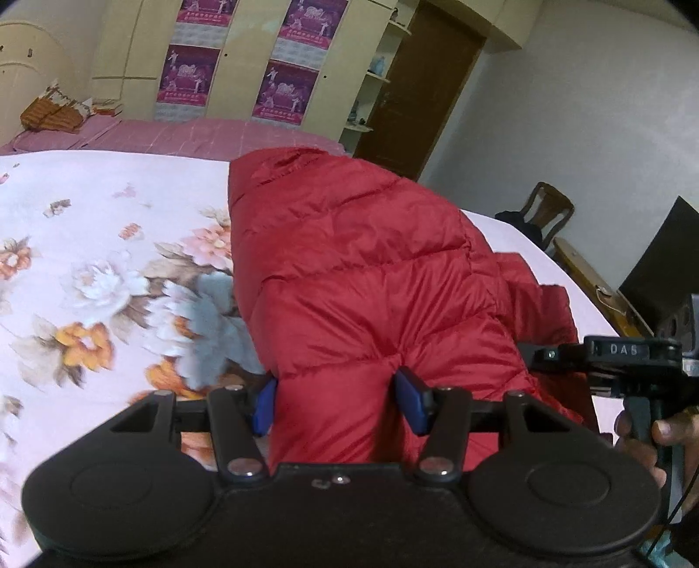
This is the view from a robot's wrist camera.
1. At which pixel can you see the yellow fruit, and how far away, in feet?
I don't see the yellow fruit anywhere in the frame.
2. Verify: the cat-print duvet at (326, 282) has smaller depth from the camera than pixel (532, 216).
The camera can't see the cat-print duvet from here.
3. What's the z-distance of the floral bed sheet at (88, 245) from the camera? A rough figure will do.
Roughly 1 foot from the viewpoint.
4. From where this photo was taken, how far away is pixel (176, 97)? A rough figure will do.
Approximately 6 feet.
